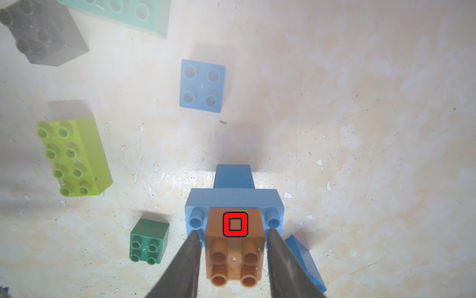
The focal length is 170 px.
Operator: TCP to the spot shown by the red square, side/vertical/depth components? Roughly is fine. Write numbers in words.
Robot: right by zero centimetres; up by one centimetre; back by zero centimetres
